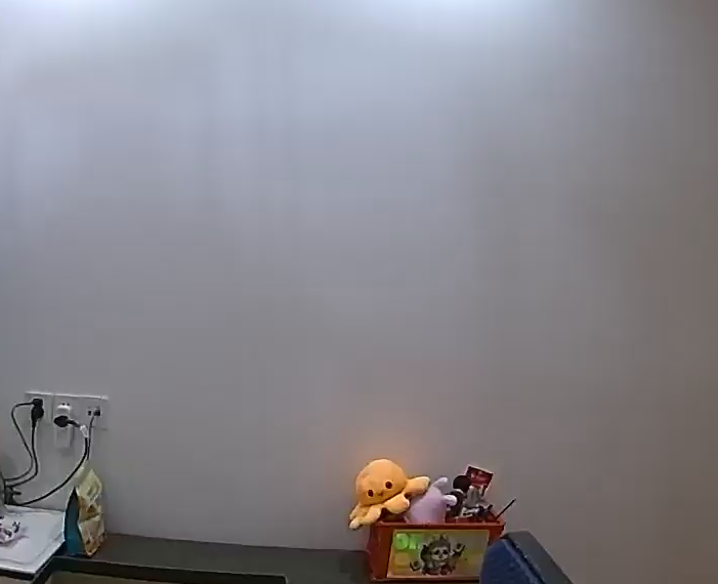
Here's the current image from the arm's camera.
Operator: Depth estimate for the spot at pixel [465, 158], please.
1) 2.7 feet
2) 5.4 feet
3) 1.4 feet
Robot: 2
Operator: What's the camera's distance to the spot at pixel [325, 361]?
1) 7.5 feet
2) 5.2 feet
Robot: 2
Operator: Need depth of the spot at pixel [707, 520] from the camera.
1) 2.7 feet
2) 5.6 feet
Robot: 2
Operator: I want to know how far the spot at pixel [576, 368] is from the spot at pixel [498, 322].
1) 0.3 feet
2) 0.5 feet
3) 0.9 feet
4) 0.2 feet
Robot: 3
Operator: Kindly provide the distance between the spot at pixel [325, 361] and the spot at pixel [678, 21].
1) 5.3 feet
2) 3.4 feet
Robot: 1
